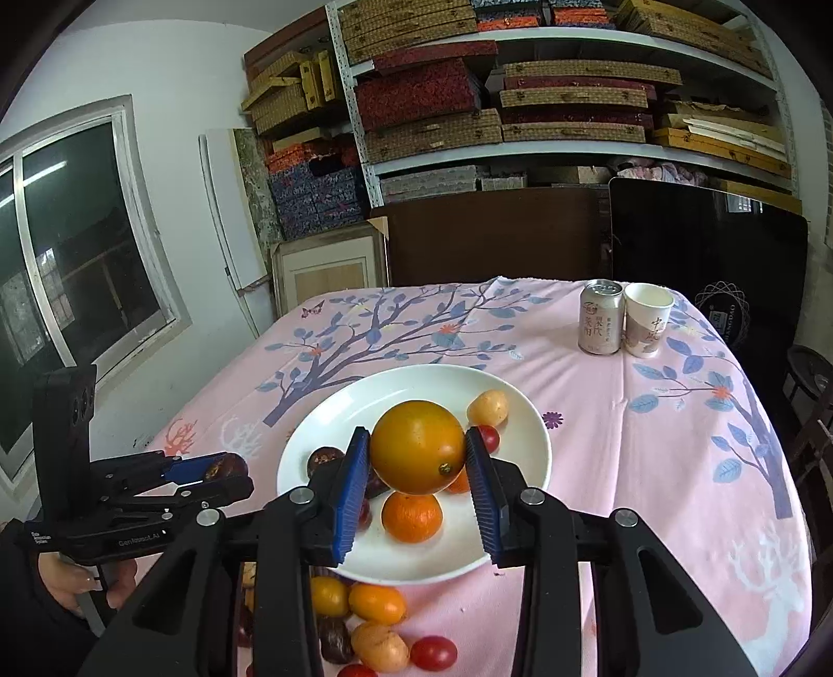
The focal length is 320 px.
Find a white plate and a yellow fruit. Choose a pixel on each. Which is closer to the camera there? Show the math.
White plate: pixel (377, 558), depth ≈ 22.0 cm
Yellow fruit: pixel (417, 447), depth ≈ 10.7 cm
Compare the depths: 10.7 < 22.0
Answer: yellow fruit
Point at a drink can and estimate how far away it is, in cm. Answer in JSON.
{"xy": [603, 299], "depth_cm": 35.1}
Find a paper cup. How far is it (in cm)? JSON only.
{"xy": [649, 304], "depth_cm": 34.2}
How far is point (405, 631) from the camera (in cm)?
16.8
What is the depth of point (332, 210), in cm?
137.6
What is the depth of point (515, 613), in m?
0.165
